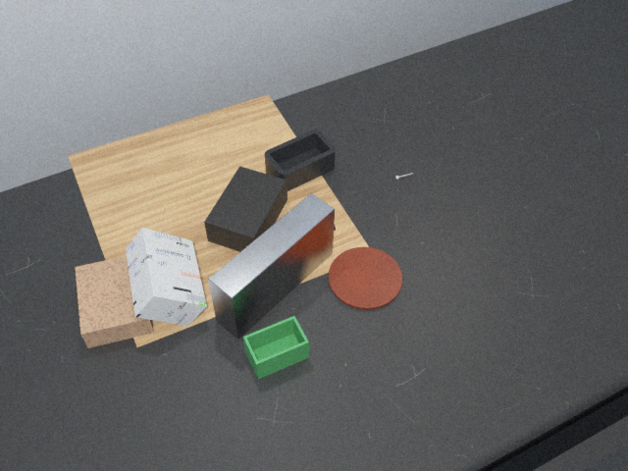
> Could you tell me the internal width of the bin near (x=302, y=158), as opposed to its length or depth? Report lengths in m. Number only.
0.043
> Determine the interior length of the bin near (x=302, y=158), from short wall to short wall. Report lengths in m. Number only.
0.083
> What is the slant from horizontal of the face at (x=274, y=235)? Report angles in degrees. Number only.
0
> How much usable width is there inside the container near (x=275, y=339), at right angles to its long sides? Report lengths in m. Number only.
0.035
